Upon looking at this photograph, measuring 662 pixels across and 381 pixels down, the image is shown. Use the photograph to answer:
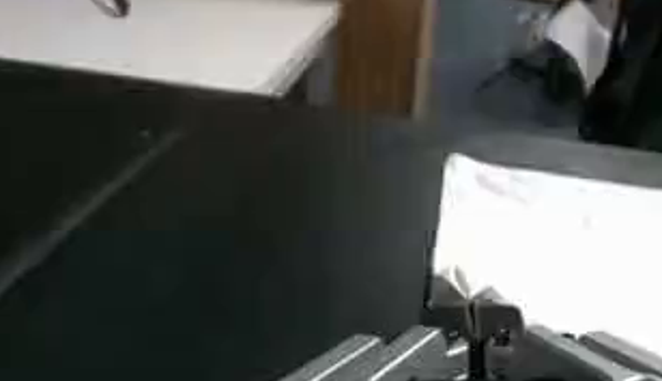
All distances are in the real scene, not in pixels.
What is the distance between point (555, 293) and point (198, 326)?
0.17m

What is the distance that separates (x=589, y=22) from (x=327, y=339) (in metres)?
3.36

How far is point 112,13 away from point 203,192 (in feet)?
1.59

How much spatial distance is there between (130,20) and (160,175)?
44.0 cm

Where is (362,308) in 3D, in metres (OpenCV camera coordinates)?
(0.017, 0.057, 0.352)

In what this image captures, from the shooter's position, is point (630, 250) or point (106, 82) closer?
point (630, 250)

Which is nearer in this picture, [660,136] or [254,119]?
[254,119]

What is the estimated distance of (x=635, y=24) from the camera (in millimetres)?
1623

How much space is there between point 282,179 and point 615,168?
0.26 m

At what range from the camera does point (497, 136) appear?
22.29 inches

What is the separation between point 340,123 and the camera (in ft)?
1.86

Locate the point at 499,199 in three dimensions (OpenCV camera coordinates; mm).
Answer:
(111, 6, 456)

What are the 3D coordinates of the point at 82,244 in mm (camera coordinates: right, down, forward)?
(-125, 27, 388)

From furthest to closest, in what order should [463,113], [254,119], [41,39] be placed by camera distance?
[463,113] → [41,39] → [254,119]

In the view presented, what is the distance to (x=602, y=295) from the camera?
35.4cm

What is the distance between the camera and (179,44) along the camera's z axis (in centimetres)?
77.3

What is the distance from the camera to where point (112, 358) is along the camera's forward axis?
1.026 ft

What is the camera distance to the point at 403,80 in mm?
1073

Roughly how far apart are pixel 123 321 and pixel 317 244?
4.42 inches

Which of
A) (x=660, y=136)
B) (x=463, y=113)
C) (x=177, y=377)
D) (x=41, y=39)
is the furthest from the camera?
(x=463, y=113)

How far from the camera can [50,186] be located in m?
0.44

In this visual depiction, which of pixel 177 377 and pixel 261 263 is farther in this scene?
pixel 261 263

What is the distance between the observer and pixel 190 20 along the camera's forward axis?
876 millimetres
